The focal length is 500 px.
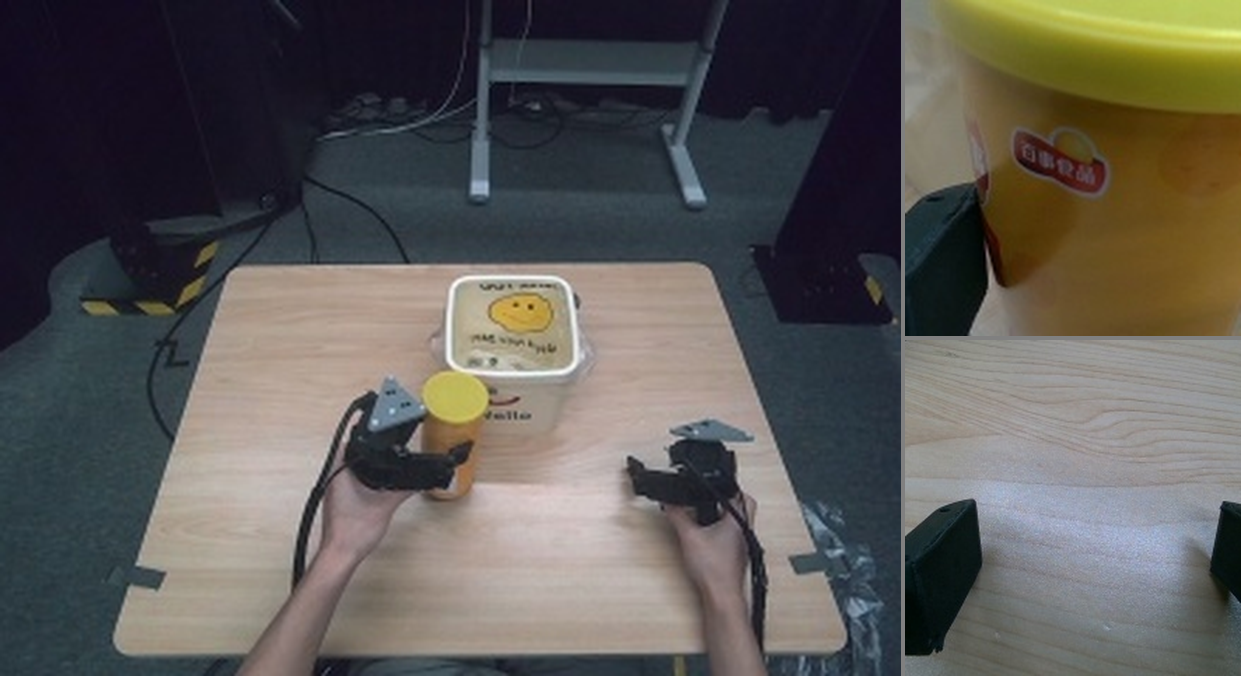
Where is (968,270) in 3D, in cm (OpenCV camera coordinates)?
(-1.8, 1.8, 8.9)

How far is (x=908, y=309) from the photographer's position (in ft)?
0.23

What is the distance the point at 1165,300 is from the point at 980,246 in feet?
0.13

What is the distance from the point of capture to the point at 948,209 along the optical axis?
0.288 feet

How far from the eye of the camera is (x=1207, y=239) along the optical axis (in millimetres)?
62

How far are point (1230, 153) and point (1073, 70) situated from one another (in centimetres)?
1.9

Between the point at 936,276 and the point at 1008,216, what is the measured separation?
0.049ft

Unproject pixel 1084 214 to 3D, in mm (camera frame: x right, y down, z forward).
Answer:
(2, 6, 63)

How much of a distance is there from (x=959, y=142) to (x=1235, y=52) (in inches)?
5.11

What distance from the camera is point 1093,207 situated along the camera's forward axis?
0.202 feet

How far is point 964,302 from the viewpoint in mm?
87

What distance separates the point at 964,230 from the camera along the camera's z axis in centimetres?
8.7

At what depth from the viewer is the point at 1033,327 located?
84 mm

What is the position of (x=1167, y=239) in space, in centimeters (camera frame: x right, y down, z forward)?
(1.2, 0.9, 6.2)

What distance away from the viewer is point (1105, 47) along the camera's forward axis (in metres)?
0.05

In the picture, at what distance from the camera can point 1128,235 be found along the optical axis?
63 millimetres

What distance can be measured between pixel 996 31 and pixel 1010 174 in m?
0.02

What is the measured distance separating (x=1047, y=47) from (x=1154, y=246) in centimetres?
2.8
